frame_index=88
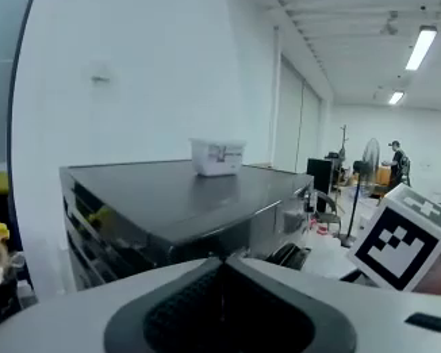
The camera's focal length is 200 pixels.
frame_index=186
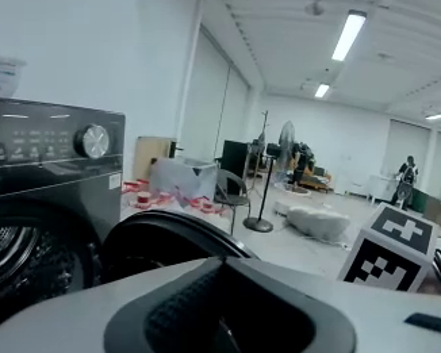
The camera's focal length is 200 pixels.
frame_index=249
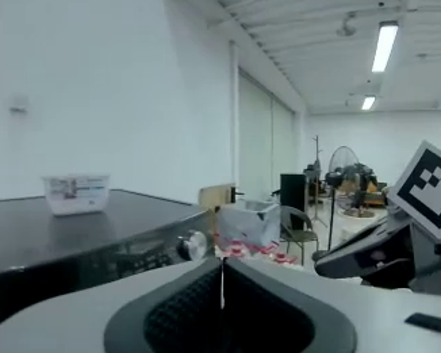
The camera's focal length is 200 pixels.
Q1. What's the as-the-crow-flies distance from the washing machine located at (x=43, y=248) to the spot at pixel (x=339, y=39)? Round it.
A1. Approx. 3.2m

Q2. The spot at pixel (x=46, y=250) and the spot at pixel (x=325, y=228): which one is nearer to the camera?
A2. The spot at pixel (x=46, y=250)

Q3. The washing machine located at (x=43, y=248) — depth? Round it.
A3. Approx. 0.2m

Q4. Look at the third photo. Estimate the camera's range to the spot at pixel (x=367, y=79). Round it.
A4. Approx. 3.1m

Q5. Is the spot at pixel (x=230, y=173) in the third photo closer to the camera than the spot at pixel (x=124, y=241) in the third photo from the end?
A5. No

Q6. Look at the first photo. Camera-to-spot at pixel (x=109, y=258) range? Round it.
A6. Approx. 0.3m

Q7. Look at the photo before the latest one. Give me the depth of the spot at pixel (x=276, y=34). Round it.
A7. Approx. 2.7m

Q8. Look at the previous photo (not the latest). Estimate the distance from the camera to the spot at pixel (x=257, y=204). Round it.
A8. Approx. 3.4m

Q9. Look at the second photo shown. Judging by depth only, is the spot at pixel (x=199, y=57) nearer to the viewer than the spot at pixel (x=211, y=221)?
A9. No

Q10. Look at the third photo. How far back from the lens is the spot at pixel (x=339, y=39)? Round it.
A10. Approx. 2.1m

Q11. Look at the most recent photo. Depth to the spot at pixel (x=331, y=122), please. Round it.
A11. Approx. 4.8m

